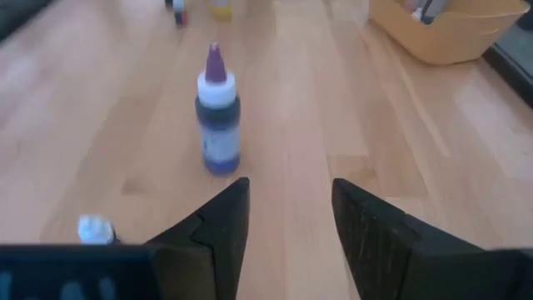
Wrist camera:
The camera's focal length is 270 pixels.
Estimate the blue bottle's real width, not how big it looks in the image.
Roughly 31 millimeters.

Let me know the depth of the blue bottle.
Roughly 189 millimeters.

